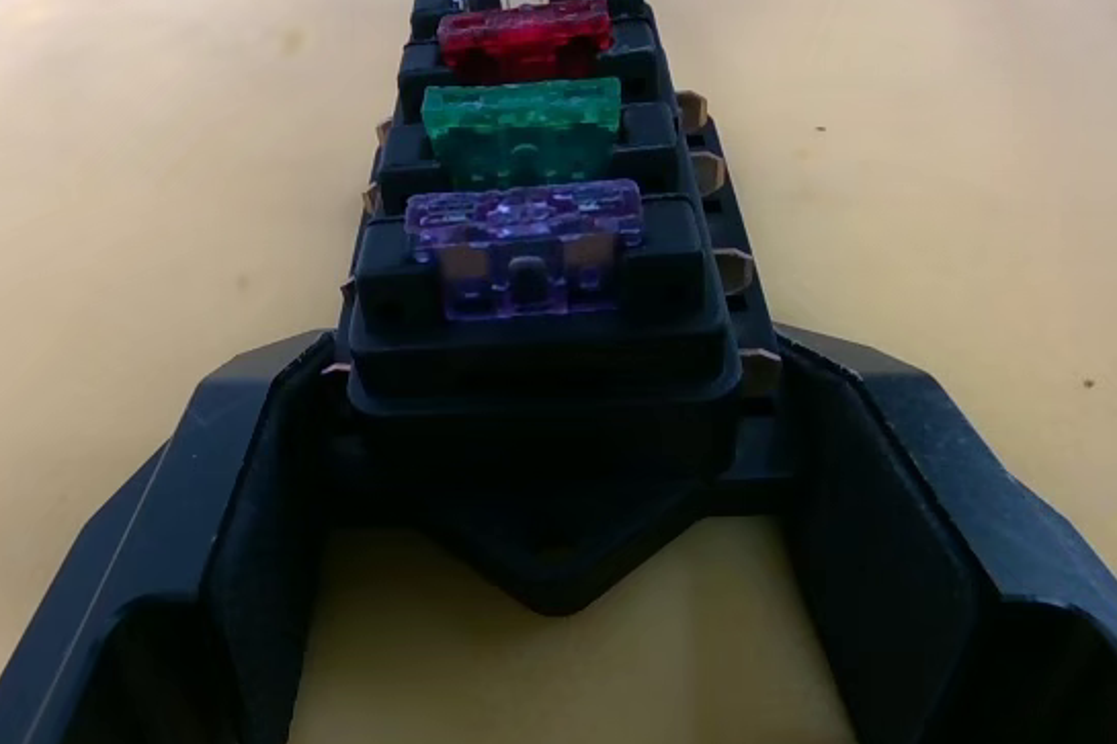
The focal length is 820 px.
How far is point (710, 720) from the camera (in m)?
0.079
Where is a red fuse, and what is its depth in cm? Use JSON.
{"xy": [550, 39], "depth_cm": 11.7}
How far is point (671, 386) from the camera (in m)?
0.077
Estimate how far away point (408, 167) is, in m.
0.101
